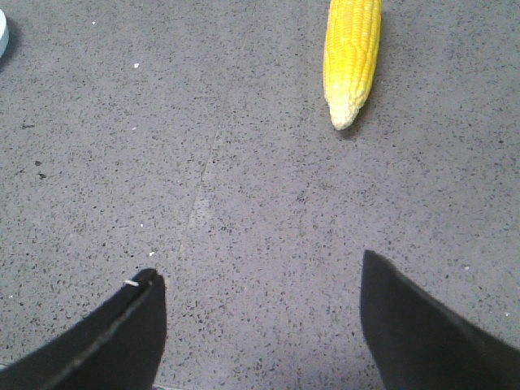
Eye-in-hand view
is it lined up with the corn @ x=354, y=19 within 5 centimeters or not
True or false? -> false
